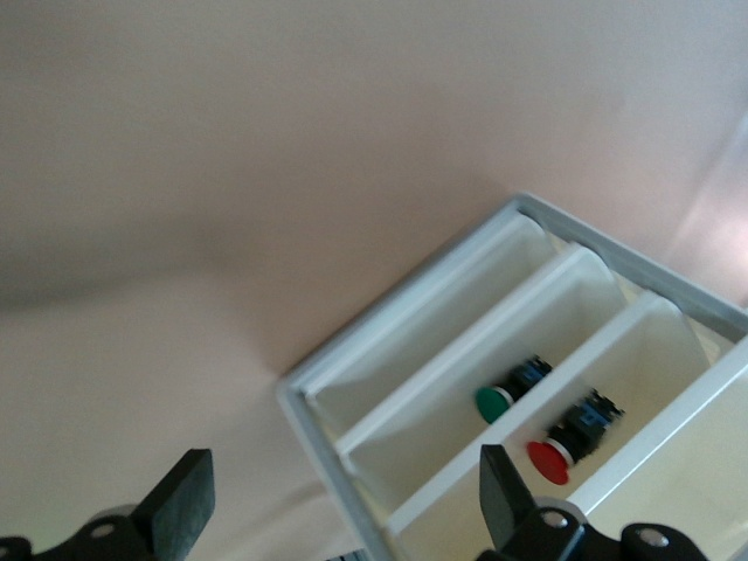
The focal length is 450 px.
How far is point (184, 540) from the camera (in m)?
0.128
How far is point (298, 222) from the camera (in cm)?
31.5
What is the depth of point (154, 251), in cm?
27.3
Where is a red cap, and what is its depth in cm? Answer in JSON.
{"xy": [546, 458], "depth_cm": 35.9}
